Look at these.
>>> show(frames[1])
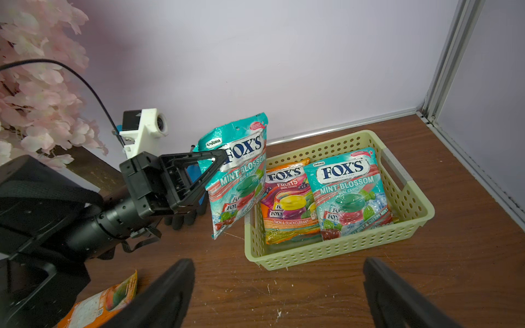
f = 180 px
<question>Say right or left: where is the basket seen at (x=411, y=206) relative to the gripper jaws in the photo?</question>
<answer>Right.</answer>
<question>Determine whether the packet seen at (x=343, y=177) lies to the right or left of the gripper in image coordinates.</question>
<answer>Right.</answer>
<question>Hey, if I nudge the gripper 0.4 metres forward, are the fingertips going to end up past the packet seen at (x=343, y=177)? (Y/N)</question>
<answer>Y.</answer>
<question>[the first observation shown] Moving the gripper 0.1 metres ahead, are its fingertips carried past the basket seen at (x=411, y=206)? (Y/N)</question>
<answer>N.</answer>
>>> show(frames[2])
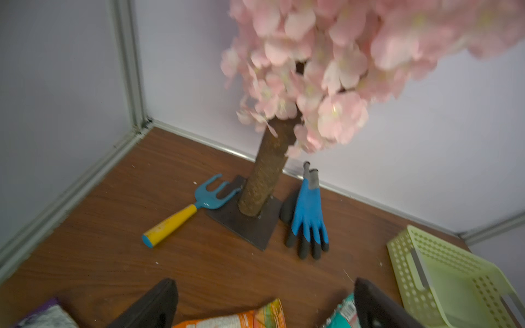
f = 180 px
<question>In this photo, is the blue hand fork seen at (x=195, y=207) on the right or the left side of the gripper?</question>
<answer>Left.</answer>
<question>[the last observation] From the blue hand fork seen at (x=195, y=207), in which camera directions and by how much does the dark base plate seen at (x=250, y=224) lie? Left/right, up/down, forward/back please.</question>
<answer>0.110 metres right, 0.040 metres down and 0.029 metres forward.</answer>
